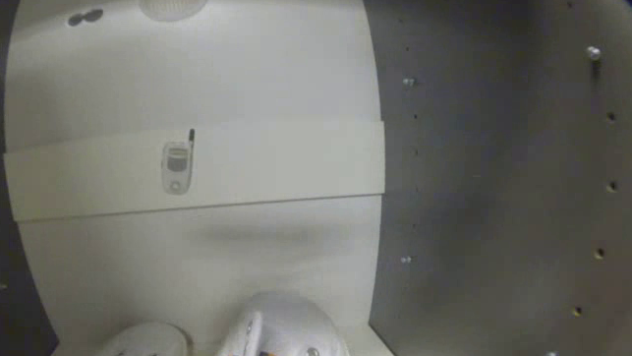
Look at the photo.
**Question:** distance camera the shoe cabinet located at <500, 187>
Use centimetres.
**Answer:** 15

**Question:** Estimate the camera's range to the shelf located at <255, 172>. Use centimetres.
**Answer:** 25

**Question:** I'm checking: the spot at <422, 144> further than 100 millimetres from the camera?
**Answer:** yes

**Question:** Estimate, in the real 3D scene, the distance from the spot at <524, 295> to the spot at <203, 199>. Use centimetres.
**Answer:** 23

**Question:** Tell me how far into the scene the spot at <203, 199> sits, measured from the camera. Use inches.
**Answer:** 9

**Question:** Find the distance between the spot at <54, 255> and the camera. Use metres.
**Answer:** 0.21

